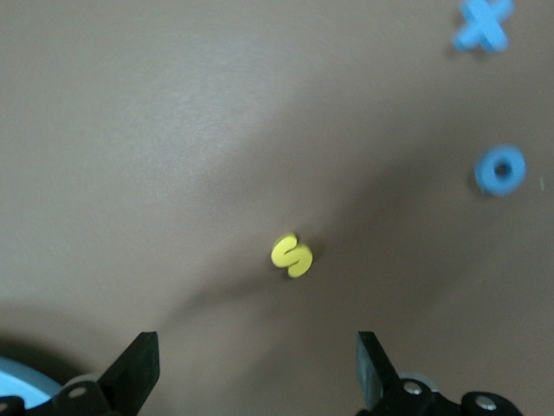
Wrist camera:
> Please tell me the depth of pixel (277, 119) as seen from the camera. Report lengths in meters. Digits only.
0.188
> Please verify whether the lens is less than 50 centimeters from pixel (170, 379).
Yes
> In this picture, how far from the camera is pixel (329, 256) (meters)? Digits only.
0.207
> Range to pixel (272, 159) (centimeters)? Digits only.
19.3
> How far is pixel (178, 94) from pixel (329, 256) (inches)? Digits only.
5.1
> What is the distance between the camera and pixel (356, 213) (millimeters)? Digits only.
201
